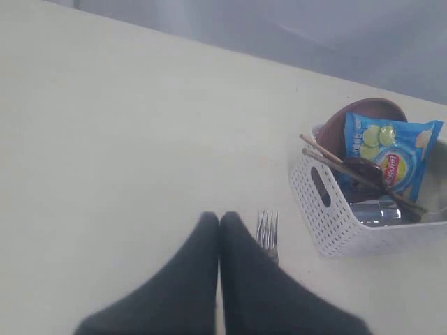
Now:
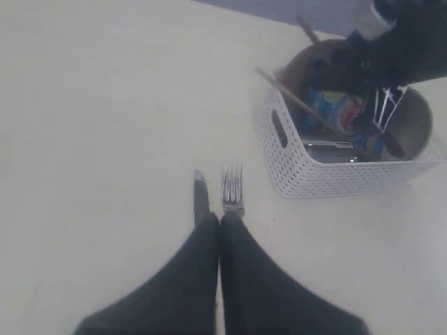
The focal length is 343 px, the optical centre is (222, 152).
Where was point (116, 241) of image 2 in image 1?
hidden
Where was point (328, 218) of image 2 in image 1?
[373, 281]
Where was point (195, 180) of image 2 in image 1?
hidden
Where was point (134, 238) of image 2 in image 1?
hidden
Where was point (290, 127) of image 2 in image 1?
[333, 187]
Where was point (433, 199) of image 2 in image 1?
out of view
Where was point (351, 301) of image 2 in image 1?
out of view
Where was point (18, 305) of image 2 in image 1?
out of view
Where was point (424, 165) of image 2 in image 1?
out of view
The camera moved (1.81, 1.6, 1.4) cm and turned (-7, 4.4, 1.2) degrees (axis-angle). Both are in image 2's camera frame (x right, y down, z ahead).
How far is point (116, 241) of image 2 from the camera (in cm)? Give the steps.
Same point in image 1: hidden, so can't triangulate
Depth ~ 33.6 cm
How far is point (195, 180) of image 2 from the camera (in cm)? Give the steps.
Same point in image 1: hidden, so can't triangulate
Depth ~ 40.4 cm
